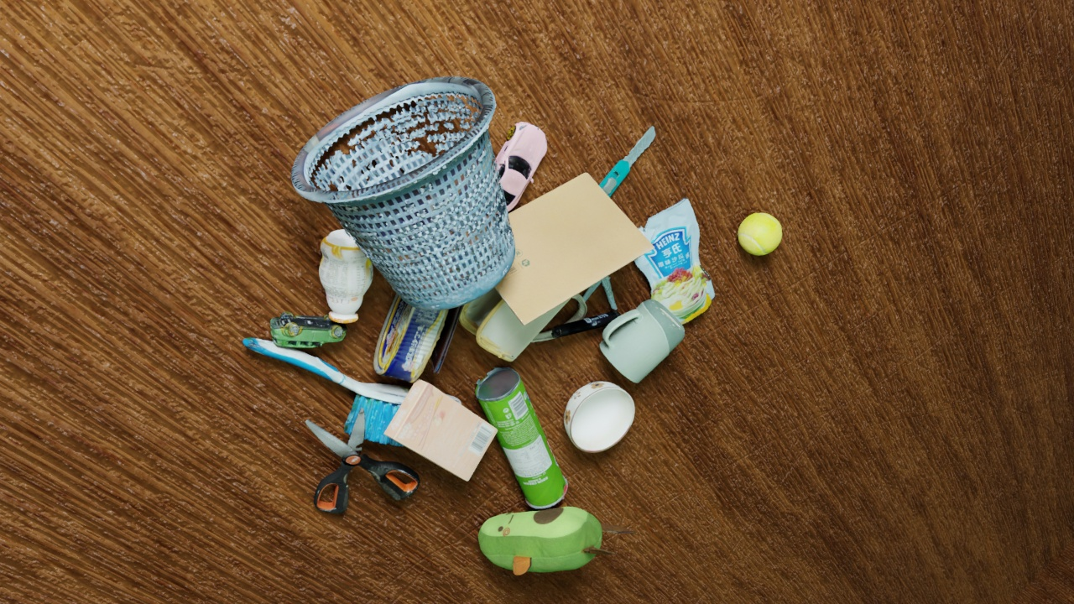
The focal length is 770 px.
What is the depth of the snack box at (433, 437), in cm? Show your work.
Opposite edges: (400, 405), (484, 453)
True size parallel to the image plane: about 13.0 cm
Apparent size = sqrt((484 - 400)^2 + (453 - 405)^2) = 97 px
Depth = focal length * true size / apparent size = 770 * 13.0 / 97 = 103.2 cm
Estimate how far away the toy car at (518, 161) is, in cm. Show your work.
Opposite edges: (546, 137), (506, 207)
True size parallel to the image plane: about 10.2 cm
Apparent size = sqrt((546 - 506)^2 + (207 - 137)^2) = 81 px
Depth = focal length * true size / apparent size = 770 * 10.2 / 81 = 97.0 cm
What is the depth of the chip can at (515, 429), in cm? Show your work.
Opposite edges: (490, 370), (554, 506)
True size parallel to the image plane: about 22.2 cm
Apparent size = sqrt((554 - 490)^2 + (506 - 370)^2) = 150 px
Depth = focal length * true size / apparent size = 770 * 22.2 / 150 = 114.0 cm
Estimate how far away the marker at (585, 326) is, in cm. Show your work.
Opposite edges: (551, 333), (619, 315)
True size parallel to the image plane: about 10.2 cm
Apparent size = sqrt((619 - 551)^2 + (333 - 315)^2) = 70 px
Depth = focal length * true size / apparent size = 770 * 10.2 / 70 = 112.2 cm
